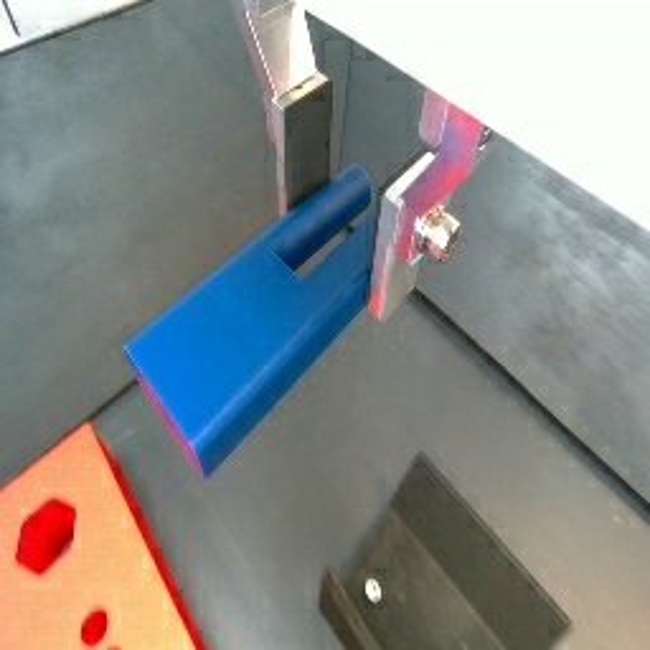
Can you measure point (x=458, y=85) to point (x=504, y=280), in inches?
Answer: 12.7
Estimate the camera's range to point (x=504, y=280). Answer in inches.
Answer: 14.4
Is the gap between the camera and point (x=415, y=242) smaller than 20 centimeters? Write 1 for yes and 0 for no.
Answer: 1
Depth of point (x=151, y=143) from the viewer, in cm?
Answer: 34.5
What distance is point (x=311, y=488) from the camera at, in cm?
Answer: 31.6
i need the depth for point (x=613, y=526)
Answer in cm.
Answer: 30.9
